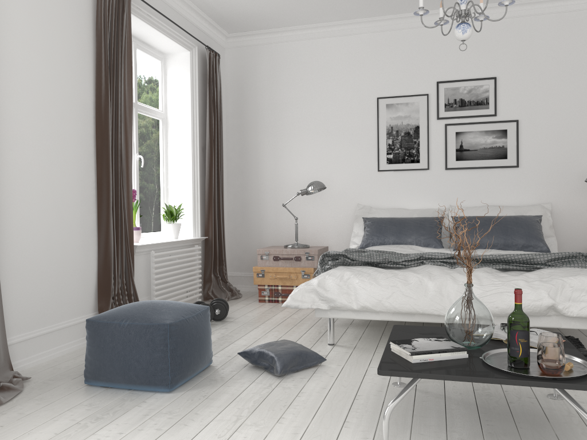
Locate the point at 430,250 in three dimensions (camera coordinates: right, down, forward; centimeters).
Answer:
(126, 28, 466)

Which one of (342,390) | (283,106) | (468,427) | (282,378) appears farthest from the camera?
(283,106)

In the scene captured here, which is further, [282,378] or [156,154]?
[156,154]

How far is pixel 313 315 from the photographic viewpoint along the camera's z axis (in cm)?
456

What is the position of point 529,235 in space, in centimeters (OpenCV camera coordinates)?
(213, 14, 458)

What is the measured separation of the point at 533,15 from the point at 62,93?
451 cm

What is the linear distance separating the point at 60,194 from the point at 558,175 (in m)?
4.57

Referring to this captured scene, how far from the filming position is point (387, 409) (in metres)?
1.99

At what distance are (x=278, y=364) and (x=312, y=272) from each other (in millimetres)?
2260

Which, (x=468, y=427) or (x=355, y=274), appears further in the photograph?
(x=355, y=274)

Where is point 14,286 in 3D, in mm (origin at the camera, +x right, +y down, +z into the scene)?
(-1656, 392, 3012)

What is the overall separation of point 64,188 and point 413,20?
156 inches

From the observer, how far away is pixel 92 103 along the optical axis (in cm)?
372

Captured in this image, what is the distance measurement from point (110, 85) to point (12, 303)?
1733 millimetres

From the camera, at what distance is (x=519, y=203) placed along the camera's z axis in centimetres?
522

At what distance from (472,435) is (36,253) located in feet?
8.77

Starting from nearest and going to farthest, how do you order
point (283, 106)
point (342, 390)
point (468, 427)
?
point (468, 427) → point (342, 390) → point (283, 106)

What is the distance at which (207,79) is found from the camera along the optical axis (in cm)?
537

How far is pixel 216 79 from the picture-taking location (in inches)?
219

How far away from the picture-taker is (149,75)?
512 centimetres

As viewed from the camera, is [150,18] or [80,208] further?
[150,18]

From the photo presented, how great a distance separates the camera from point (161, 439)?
2.09m

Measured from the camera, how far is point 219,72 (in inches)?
222
